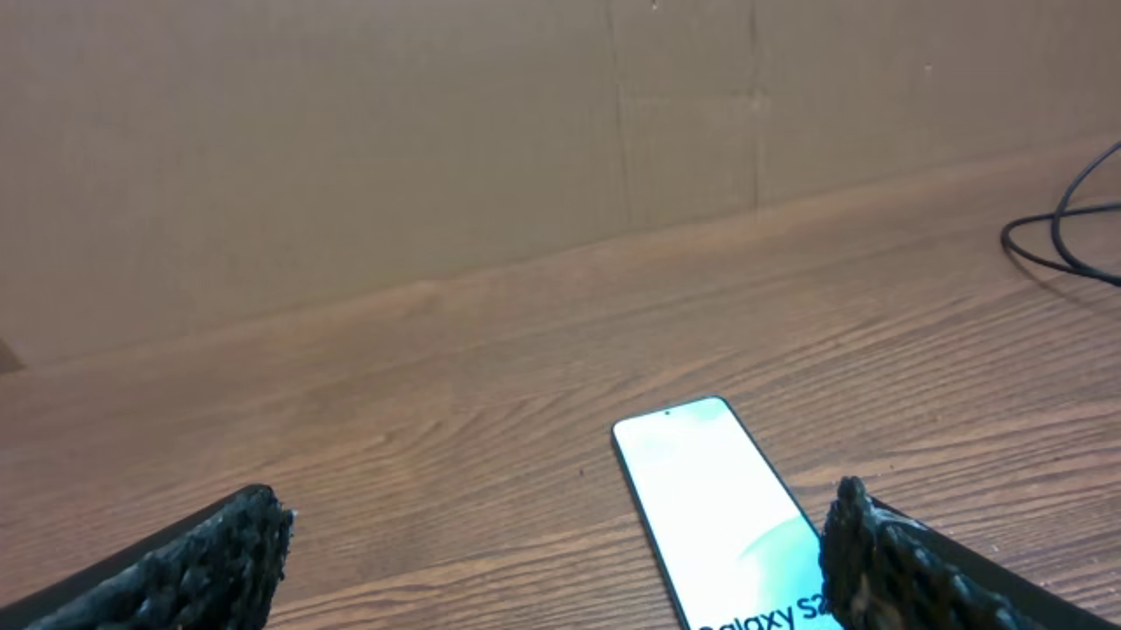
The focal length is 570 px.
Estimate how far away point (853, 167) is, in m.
0.643
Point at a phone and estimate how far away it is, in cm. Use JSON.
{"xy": [729, 527], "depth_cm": 27.7}
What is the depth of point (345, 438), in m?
0.403
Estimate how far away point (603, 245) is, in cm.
62.0
